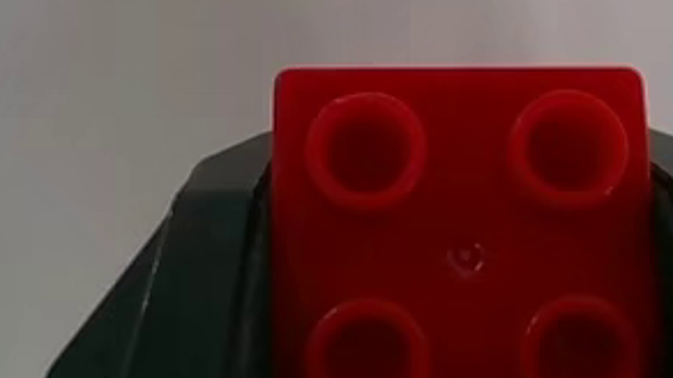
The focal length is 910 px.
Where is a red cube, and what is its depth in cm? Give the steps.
Position in the image: (469, 312)
Opposite edges: (273, 265), (653, 261)
Apparent size = √((653 − 273)² + (265 − 261)²) = 380 px
True size ≈ 3.1 cm
Depth = focal length × true size ÷ apparent size = 910 × 3.1 ÷ 380 = 7.4 cm
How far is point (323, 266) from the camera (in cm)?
7.4
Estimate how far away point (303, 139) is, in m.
0.076
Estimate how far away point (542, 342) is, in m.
0.072
